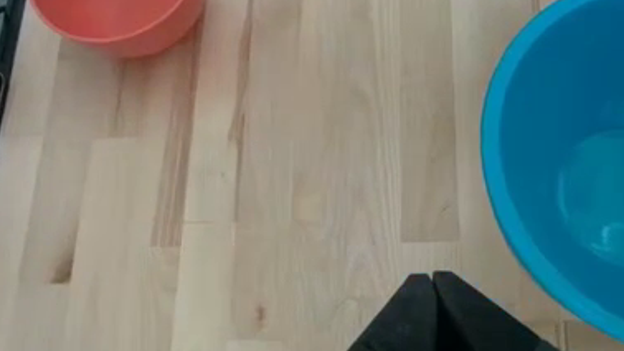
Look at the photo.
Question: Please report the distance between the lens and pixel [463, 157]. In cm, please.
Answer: 45 cm.

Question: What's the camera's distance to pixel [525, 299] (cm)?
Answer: Around 40 cm.

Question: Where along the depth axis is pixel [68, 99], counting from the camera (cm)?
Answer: 53 cm or so.

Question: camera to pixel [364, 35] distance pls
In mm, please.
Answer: It's about 501 mm away.

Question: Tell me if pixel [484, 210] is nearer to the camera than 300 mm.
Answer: no

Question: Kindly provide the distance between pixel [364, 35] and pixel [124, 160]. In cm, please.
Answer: It's about 25 cm.

